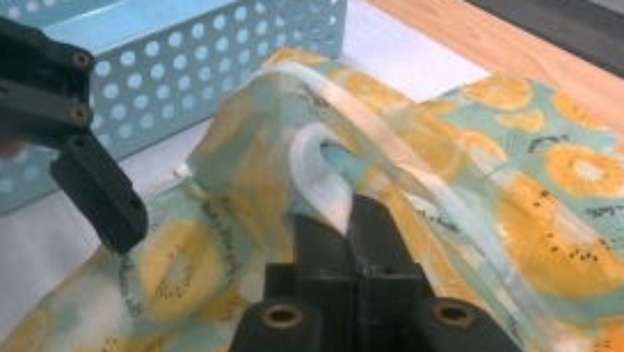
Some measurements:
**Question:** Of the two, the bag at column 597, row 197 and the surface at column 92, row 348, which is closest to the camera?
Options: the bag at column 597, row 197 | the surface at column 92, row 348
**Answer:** the surface at column 92, row 348

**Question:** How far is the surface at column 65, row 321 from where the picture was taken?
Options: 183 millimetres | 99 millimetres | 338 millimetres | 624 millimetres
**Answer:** 183 millimetres

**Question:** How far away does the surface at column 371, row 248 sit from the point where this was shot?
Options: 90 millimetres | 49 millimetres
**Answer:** 90 millimetres

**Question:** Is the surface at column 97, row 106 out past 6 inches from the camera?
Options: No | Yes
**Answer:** Yes

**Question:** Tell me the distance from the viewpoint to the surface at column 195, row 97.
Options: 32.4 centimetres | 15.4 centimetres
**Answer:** 32.4 centimetres

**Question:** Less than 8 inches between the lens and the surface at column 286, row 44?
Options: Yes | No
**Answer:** No

